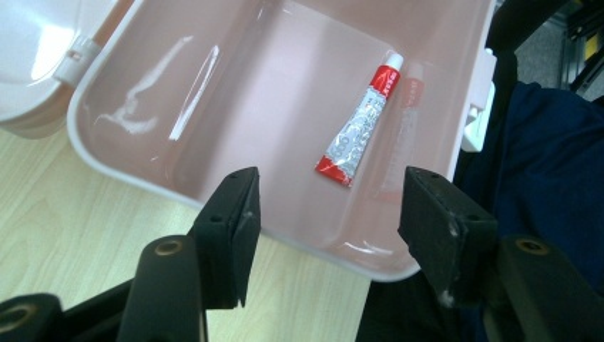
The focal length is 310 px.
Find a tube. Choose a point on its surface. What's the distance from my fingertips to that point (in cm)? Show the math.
Where the fingertips would meet: at (328, 191), depth ≈ 11.4 cm
Tube: at (336, 167), depth ≈ 25.3 cm
Forward = object depth - fingertip depth = 25.3 - 11.4 = 13.9 cm
Right of the fingertips ≈ 1.9 cm
Down from the fingertips ≈ -1.1 cm
Straight-line distance = sqrt(forward^2 + right^2 + down^2) = sqrt(13.9^2 + 1.9^2 + (-1.1)^2) = 14.1 cm
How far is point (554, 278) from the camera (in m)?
0.06
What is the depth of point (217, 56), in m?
0.26
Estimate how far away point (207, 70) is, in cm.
25.6
